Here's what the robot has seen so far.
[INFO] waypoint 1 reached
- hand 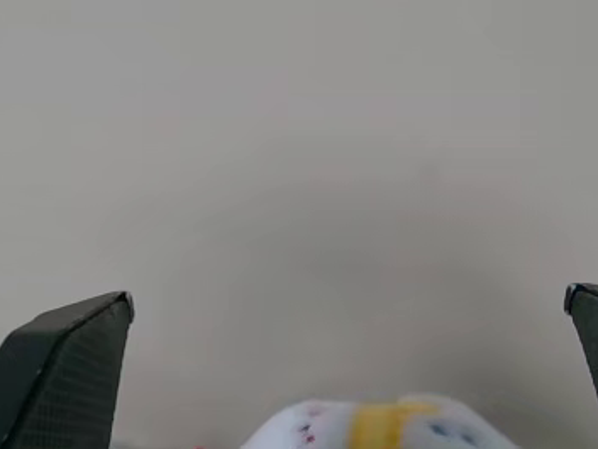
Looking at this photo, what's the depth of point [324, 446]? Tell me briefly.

The camera's distance to point [324, 446] comes out to 123 millimetres.

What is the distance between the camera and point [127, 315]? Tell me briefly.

The z-distance from the camera to point [127, 315] is 111 millimetres.

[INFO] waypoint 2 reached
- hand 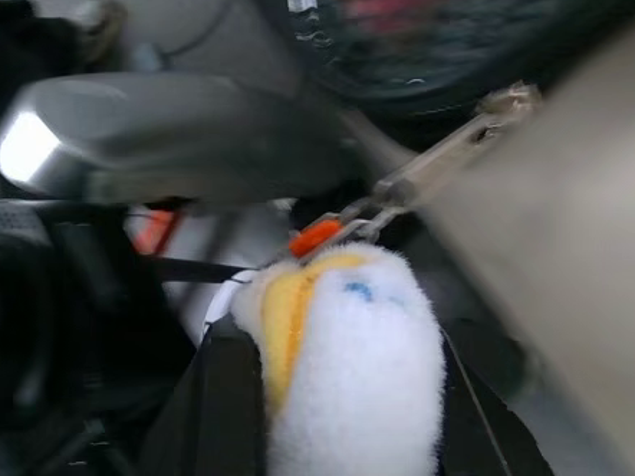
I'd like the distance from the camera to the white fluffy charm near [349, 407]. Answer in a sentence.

The z-distance from the camera to the white fluffy charm near [349, 407] is 63 millimetres.

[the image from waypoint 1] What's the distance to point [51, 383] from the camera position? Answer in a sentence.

The estimated depth of point [51, 383] from the camera is 71 millimetres.

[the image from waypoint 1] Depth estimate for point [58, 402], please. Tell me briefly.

Looking through the camera, point [58, 402] is about 73 millimetres away.

